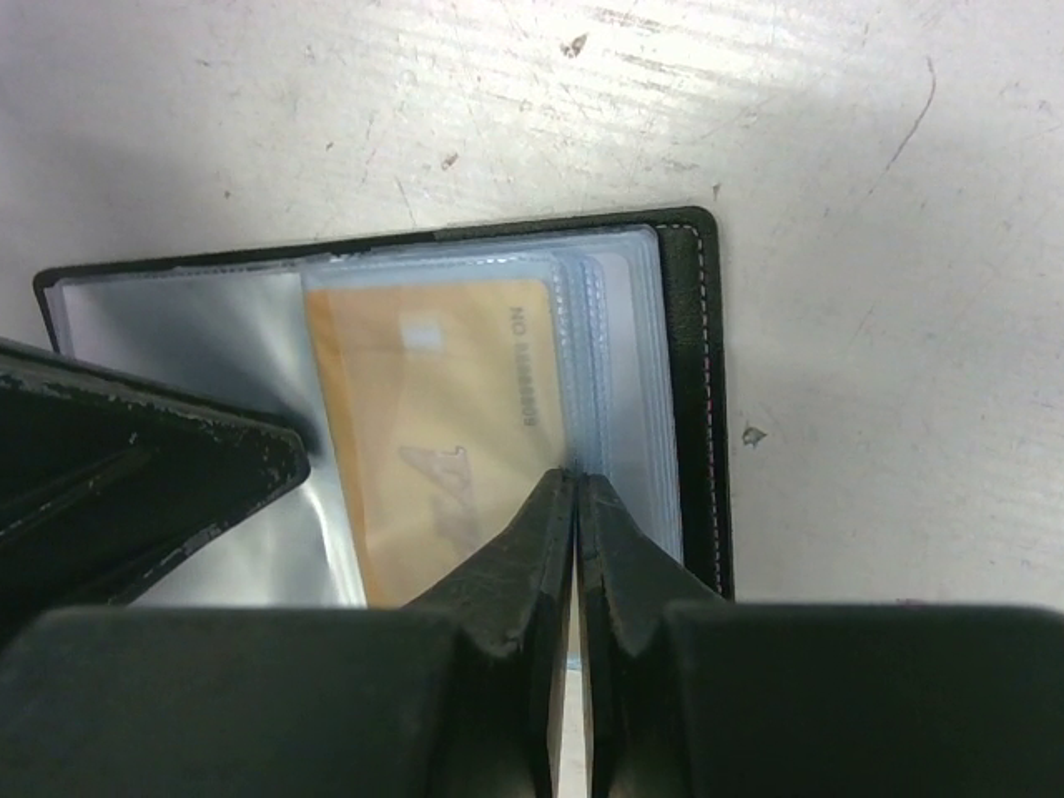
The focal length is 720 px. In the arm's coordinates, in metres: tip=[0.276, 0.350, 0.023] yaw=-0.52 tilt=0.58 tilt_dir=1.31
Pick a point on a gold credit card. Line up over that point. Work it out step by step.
Gold credit card: at (434, 353)
Where the gripper would land: (585, 457)
Gap right in the image ≈ -0.031 m
Gap up in the image ≈ 0.025 m
Image right, in the arm's axes = (cos(yaw), sin(yaw)) = (cos(-0.52), sin(-0.52)) = (0.868, -0.497)
Image up, in the arm's axes = (-sin(yaw), cos(yaw)) = (0.497, 0.868)
Move = gap right × image right + gap up × image up = -0.031 × (0.868, -0.497) + 0.025 × (0.497, 0.868) = (-0.014, 0.037) m
Target = tip + move = (0.276, 0.350) + (-0.014, 0.037) = (0.262, 0.387) m
Length of the move = √((-0.014)² + 0.037²) = 0.040 m
Lined up before moving (within 0.02 m)? 0.040 ≥ 0.02, so no
